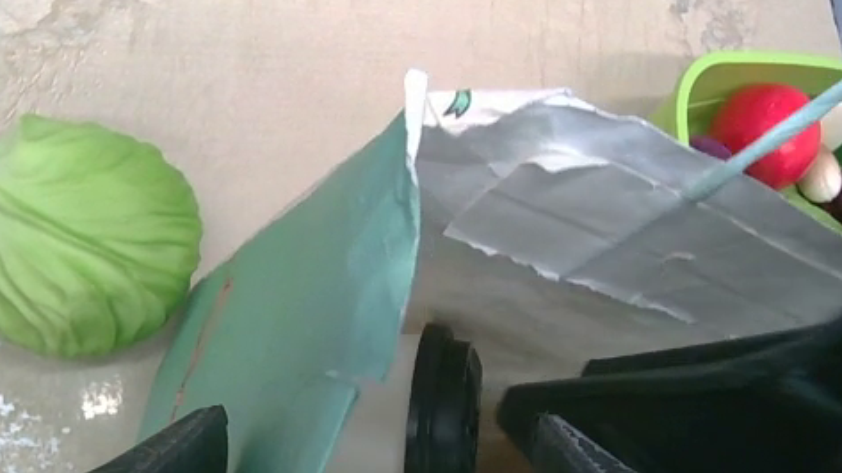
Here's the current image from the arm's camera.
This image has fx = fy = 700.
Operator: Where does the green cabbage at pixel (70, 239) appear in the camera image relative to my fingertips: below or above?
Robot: above
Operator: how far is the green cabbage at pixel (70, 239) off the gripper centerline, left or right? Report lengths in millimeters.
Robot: 120 mm to the left
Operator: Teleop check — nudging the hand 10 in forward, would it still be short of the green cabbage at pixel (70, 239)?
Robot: nope
